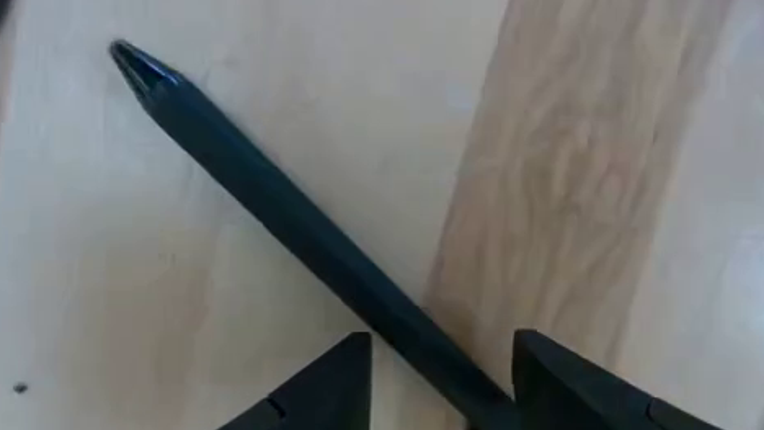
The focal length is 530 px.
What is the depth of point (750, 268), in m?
0.122
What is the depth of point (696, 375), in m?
0.125
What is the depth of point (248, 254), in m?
0.107
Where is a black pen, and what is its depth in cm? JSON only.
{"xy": [247, 179], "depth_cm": 10.3}
